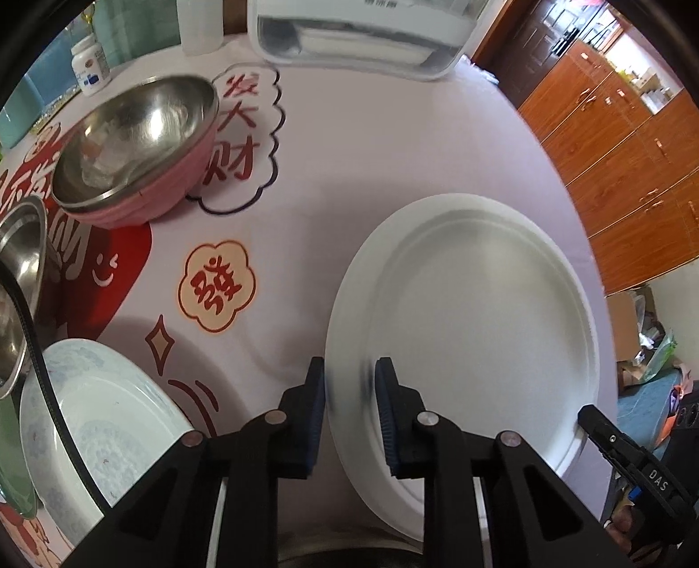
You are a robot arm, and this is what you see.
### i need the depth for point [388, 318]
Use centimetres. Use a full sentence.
Point [388, 318] is at a depth of 14.2cm.

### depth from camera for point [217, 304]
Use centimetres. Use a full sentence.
Looking through the camera, point [217, 304] is about 14.9cm away.

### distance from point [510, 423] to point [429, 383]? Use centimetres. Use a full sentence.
The direct distance between point [510, 423] and point [429, 383] works out to 6.9cm.

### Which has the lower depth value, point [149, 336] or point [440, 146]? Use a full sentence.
In the comparison between point [149, 336] and point [440, 146], the closer to the camera is point [149, 336].

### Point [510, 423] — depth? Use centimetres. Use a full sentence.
The camera sees point [510, 423] at a depth of 13.8cm.

